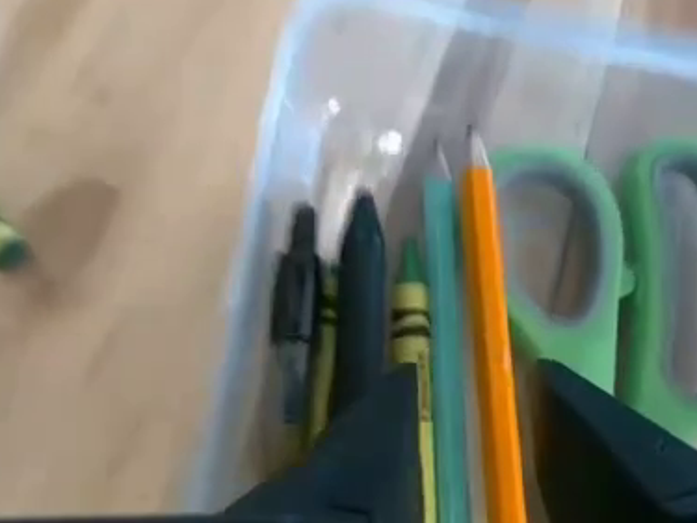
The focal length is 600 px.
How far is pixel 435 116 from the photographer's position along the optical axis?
158 mm

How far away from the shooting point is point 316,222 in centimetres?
14.6

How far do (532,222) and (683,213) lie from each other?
0.043 metres

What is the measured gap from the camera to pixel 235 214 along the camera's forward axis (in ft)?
0.478

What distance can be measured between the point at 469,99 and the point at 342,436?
4.43 inches

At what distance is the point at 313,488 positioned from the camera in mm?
62

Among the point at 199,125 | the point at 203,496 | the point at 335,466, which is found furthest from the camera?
the point at 199,125

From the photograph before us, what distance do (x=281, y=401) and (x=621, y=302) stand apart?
0.083m

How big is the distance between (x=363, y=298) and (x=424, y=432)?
3.1 cm

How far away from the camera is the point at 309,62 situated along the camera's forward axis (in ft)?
0.526

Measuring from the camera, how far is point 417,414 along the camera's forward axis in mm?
88

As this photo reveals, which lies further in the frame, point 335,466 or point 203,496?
point 203,496

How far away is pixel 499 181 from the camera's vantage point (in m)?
0.144

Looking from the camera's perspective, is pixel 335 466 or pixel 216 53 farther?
pixel 216 53

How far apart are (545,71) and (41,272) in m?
0.136

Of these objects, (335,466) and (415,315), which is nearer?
(335,466)

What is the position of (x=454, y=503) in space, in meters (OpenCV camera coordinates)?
(0.022, 0.049, 0.119)

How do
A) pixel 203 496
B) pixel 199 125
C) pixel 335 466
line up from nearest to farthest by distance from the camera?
pixel 335 466, pixel 203 496, pixel 199 125

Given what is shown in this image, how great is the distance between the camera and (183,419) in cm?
13.0

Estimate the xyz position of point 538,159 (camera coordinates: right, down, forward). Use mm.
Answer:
(47, -25, 147)

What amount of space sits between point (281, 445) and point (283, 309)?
1.14 inches

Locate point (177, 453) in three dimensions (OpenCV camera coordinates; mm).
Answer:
(-35, 40, 128)

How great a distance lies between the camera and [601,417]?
0.247ft
